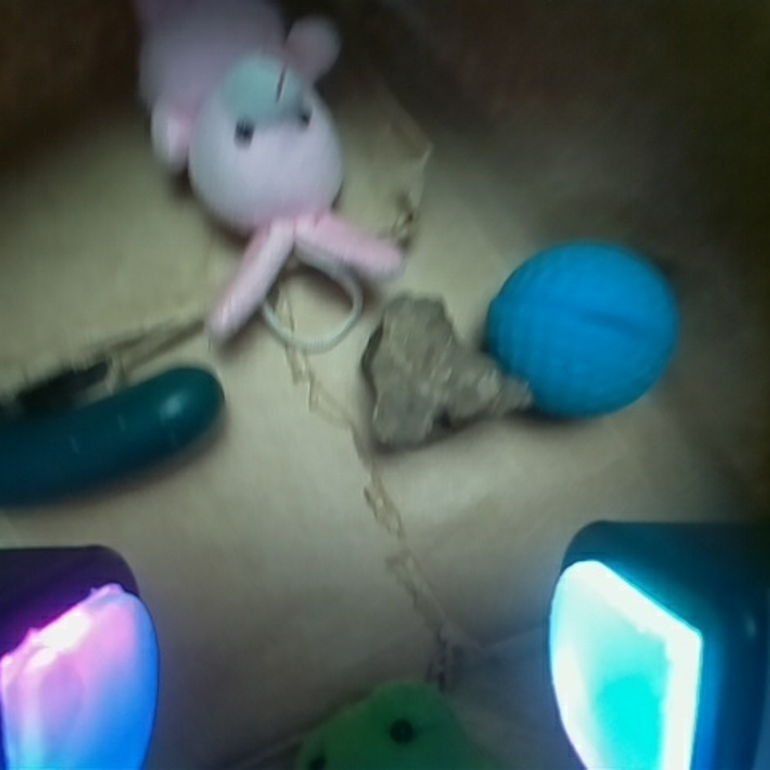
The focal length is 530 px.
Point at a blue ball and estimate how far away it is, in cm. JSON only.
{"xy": [583, 320], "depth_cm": 10.5}
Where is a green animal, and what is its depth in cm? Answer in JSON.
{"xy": [405, 729], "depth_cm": 9.9}
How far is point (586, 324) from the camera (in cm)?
10.5
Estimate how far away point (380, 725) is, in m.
0.10
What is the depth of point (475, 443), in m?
0.14
